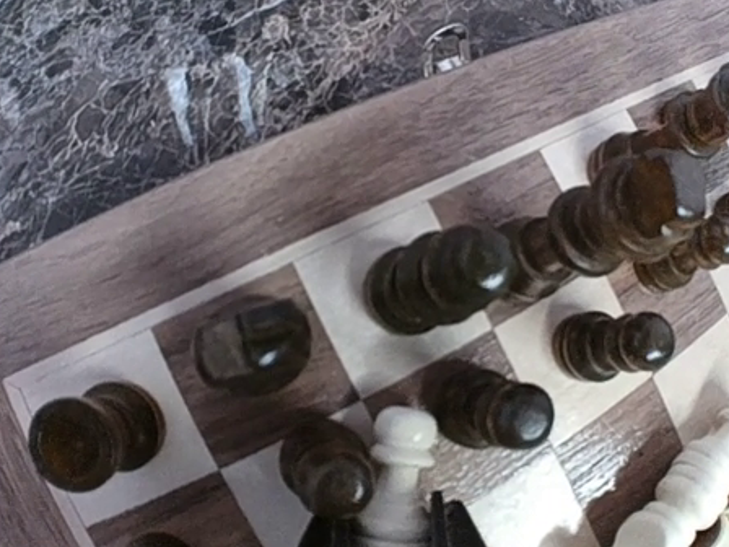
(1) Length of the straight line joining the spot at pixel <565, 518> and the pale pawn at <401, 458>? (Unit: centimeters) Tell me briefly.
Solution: The spot at pixel <565, 518> and the pale pawn at <401, 458> are 4.5 centimeters apart.
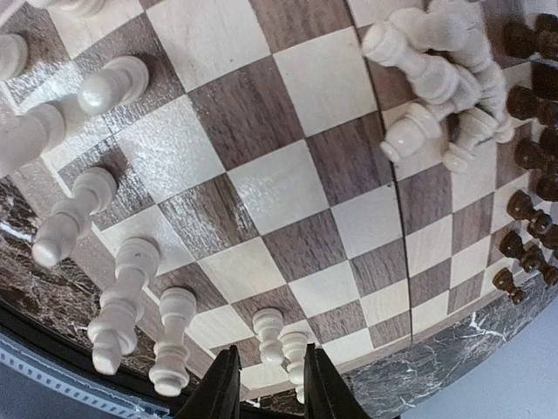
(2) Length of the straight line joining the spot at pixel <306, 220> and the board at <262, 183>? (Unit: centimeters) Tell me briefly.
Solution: The spot at pixel <306, 220> and the board at <262, 183> are 2.4 centimeters apart.
